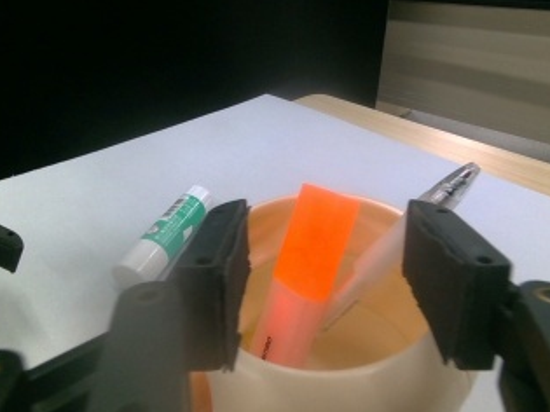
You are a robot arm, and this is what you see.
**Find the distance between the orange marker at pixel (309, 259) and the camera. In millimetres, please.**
Its depth is about 138 mm.

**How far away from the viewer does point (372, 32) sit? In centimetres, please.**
113.5 cm from the camera.

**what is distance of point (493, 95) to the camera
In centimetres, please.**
Roughly 129.9 cm from the viewpoint.

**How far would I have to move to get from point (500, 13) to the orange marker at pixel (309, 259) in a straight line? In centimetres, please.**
They're about 142.9 cm apart.

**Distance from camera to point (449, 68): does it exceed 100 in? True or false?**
False.

